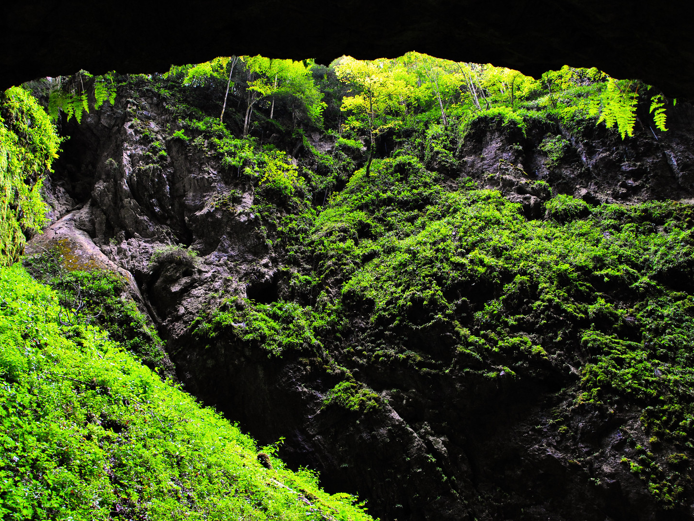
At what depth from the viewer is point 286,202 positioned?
16.1m

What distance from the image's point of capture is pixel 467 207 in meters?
14.6

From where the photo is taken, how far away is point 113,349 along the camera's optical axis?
857cm

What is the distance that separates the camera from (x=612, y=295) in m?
10.2

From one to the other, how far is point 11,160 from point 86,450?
6949 millimetres

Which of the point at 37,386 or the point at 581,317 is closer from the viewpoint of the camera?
the point at 37,386

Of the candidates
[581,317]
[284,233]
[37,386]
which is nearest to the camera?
[37,386]

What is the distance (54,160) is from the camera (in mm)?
13798

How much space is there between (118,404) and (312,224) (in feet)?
36.6

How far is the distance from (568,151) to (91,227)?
18.9 metres

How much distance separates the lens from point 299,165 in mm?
19825

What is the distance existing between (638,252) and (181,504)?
1270 cm

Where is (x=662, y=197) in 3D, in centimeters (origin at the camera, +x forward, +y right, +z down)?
(1273, 1041, -210)

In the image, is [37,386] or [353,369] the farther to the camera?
[353,369]

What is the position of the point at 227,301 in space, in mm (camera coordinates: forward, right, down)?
(11825, -3817, 1309)

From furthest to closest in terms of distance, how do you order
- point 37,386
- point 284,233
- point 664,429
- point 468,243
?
point 284,233
point 468,243
point 664,429
point 37,386

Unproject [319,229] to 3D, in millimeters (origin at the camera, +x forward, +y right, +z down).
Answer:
(15622, -1153, -1275)

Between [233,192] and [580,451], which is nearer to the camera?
[580,451]

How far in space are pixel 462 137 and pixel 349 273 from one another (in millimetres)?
9666

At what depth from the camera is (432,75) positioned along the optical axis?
75.9 feet

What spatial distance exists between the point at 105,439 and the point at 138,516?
123cm

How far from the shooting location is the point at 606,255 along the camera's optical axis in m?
10.9

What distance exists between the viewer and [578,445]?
8.30 meters
